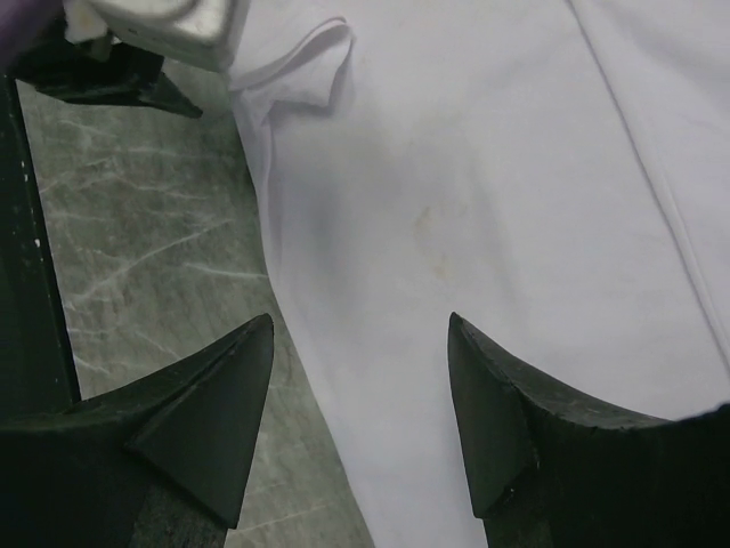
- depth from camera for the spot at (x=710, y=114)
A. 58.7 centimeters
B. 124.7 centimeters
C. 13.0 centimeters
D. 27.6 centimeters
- D.
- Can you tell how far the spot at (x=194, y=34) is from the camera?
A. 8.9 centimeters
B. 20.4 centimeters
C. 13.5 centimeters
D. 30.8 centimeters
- C.
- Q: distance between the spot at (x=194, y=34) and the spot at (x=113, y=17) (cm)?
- 2.8 centimeters
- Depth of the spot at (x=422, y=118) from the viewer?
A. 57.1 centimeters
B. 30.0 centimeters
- B.
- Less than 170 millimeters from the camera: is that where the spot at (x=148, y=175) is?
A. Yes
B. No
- B.
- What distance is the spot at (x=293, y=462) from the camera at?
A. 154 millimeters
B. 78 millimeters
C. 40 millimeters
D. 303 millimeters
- D.
